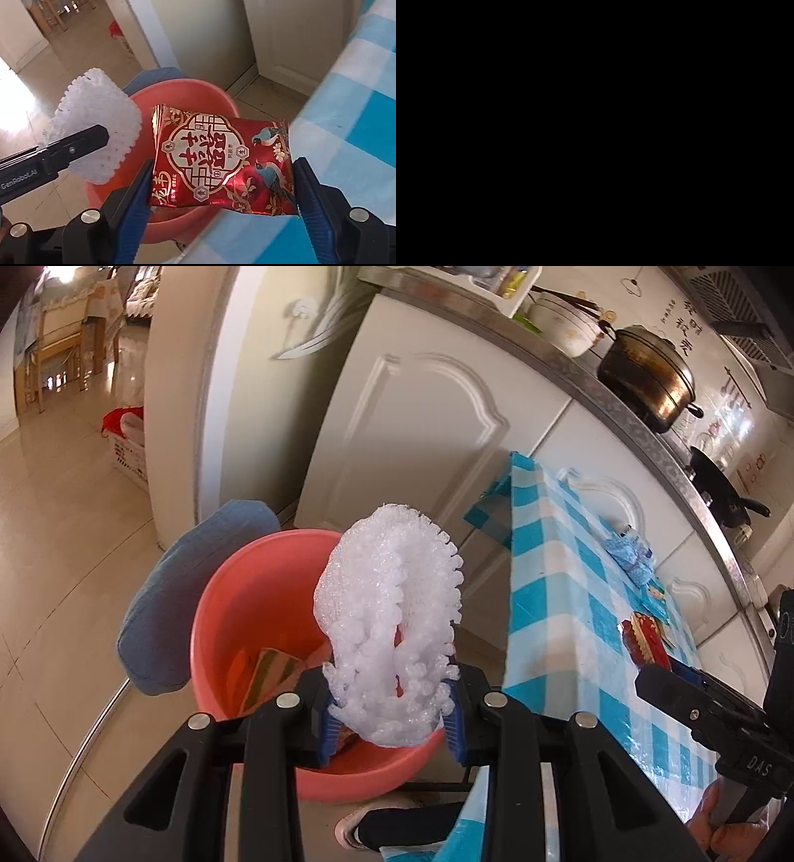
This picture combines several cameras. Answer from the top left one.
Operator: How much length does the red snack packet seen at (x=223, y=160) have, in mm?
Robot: 60 millimeters.
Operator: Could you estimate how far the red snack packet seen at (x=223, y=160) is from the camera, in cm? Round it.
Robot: 11 centimeters.
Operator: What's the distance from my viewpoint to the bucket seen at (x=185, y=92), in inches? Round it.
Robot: 15 inches.
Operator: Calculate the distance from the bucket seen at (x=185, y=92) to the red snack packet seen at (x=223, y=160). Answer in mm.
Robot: 284 millimeters.
